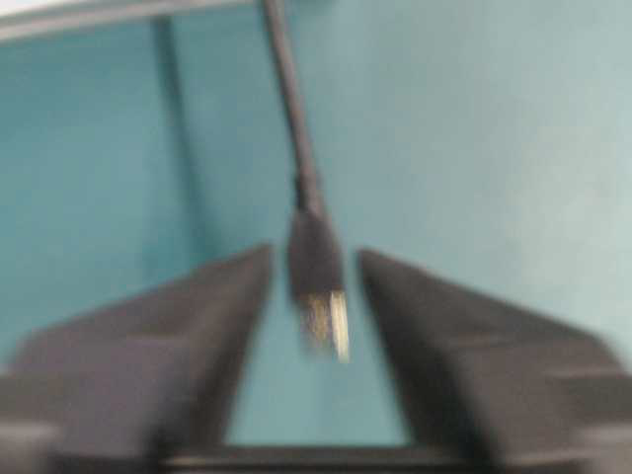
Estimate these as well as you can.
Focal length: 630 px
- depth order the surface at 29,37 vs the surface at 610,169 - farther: the surface at 610,169
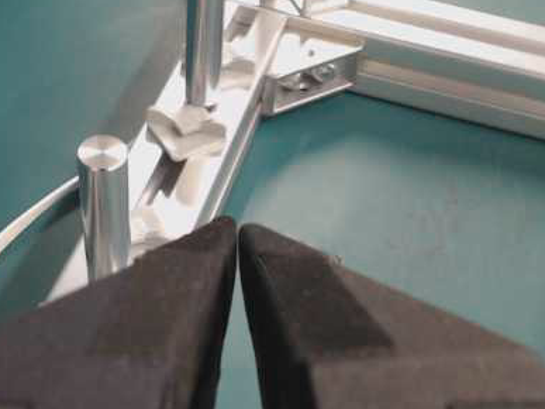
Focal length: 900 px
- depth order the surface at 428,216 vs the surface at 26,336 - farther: the surface at 428,216
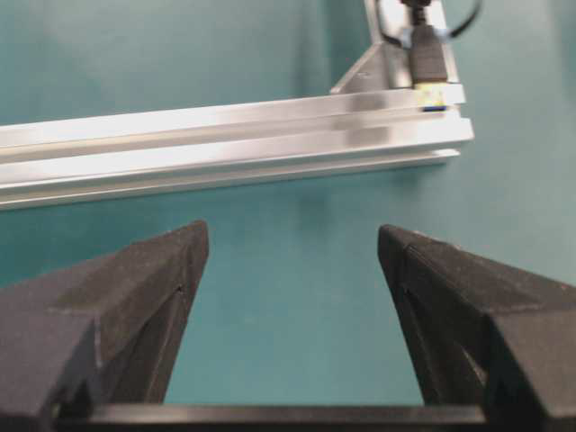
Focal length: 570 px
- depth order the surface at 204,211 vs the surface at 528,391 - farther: the surface at 204,211
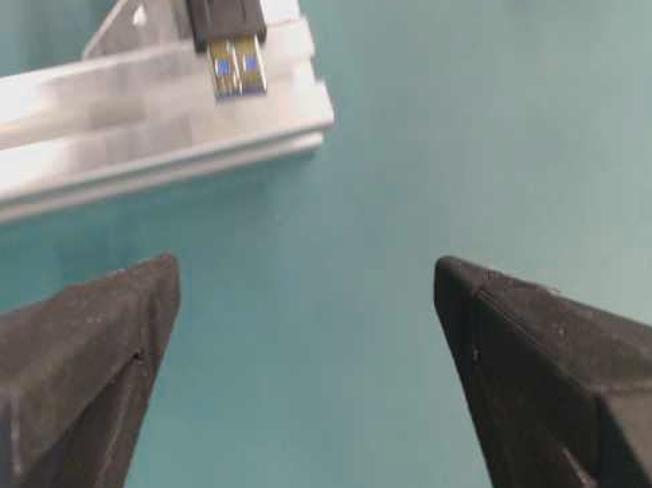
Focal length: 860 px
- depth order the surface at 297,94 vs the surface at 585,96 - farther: the surface at 585,96
